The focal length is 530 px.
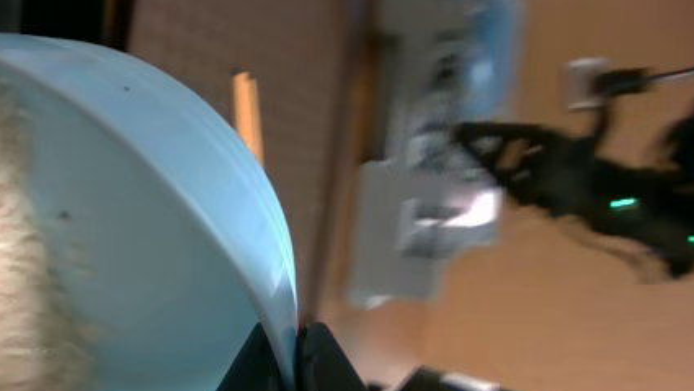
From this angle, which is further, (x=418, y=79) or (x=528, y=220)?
(x=528, y=220)

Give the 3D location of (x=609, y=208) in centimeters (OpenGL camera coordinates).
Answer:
(19.9, -0.9, -43.1)

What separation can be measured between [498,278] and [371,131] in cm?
58.0

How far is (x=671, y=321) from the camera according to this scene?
99.1 centimetres

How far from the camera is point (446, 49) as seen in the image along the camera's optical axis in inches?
23.07

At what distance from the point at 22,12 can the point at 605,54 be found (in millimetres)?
1016

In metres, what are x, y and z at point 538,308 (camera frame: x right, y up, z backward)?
(0.357, -0.211, -1.066)

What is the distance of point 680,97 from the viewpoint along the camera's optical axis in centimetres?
97.1

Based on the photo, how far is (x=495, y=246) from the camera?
108.8 centimetres

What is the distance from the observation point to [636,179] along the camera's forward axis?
0.425 metres

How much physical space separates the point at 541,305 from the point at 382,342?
397mm

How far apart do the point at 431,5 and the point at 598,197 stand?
0.918 feet

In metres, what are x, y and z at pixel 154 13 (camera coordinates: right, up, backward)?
(-0.107, 0.101, -0.279)

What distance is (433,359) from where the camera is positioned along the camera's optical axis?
1146mm

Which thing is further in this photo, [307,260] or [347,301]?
[347,301]

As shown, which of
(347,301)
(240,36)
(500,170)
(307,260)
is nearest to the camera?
(240,36)

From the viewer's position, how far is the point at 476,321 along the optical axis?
1110 mm

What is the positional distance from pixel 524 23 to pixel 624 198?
0.717m

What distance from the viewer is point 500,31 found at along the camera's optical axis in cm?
76.2

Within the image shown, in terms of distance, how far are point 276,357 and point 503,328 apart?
1.088 m

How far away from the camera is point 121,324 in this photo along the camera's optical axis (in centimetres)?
12.8

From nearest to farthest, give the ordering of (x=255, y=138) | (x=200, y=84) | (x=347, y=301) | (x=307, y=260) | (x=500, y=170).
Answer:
(x=200, y=84)
(x=255, y=138)
(x=500, y=170)
(x=307, y=260)
(x=347, y=301)

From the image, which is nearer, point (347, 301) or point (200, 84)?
point (200, 84)
